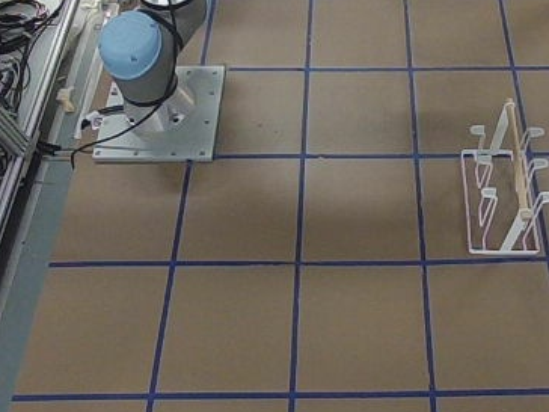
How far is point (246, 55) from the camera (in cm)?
132.2
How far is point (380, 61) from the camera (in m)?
1.313
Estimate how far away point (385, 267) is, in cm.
105.8
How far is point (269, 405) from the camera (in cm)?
93.9
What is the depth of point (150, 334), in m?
1.000
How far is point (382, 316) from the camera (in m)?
1.013
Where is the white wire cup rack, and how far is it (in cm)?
(502, 206), 111.7 cm
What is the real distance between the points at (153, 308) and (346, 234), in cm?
38.4
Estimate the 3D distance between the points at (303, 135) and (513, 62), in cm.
52.4
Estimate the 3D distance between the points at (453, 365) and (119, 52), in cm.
82.2
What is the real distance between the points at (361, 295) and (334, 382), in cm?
16.3
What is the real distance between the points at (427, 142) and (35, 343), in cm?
83.9
